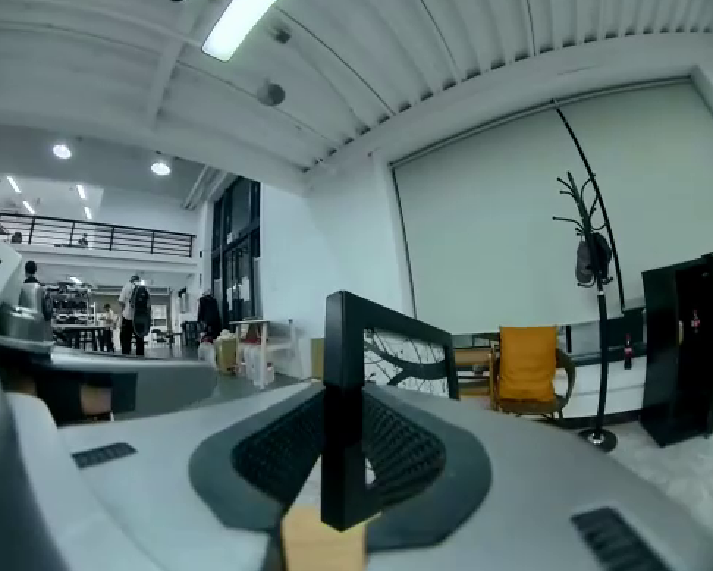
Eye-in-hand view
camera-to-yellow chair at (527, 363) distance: 1.26 meters
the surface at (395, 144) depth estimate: 2.06 meters
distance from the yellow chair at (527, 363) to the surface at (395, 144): 2.28 meters
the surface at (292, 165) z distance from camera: 2.57 meters
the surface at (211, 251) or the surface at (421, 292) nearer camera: The surface at (421, 292)
